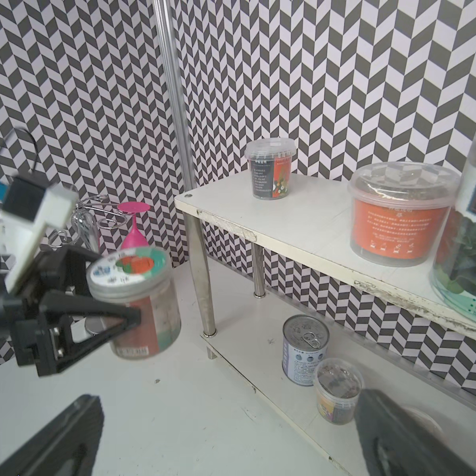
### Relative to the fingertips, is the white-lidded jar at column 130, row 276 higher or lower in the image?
Higher.

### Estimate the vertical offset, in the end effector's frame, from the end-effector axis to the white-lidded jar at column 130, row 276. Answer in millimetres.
44 mm down.

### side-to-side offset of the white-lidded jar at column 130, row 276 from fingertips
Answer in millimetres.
81 mm to the left.

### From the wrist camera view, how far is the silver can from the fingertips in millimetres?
374 mm.

